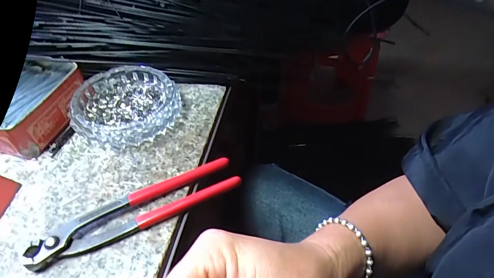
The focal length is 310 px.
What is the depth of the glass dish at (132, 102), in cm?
37.5
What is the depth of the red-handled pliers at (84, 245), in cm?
30.4
